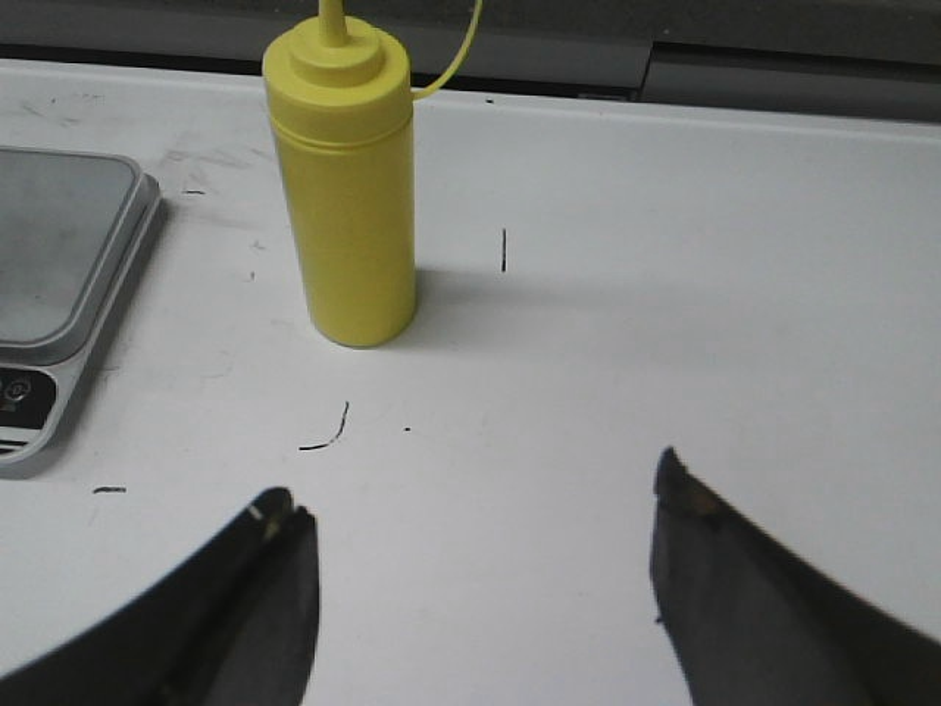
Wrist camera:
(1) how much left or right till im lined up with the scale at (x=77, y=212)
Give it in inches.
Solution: 8.9 inches left
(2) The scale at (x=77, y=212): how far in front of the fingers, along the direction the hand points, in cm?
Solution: Around 31.2 centimetres
